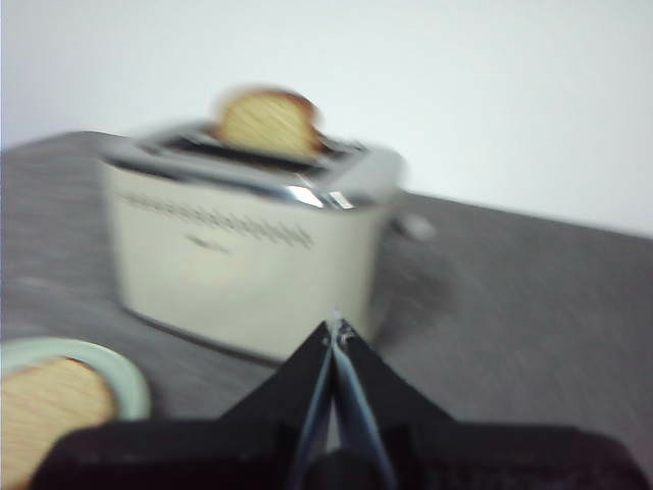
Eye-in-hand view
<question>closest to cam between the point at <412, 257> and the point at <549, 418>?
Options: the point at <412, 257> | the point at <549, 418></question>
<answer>the point at <549, 418></answer>
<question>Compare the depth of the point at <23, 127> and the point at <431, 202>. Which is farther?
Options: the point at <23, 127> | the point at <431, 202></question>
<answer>the point at <23, 127></answer>
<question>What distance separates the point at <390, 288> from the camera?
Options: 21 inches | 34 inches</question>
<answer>21 inches</answer>
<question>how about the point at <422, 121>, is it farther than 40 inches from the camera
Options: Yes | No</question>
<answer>No</answer>
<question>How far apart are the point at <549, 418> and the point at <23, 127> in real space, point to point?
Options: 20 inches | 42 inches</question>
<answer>42 inches</answer>
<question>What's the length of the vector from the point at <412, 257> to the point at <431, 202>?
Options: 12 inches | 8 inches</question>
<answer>8 inches</answer>
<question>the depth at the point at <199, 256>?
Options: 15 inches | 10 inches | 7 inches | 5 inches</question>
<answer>15 inches</answer>
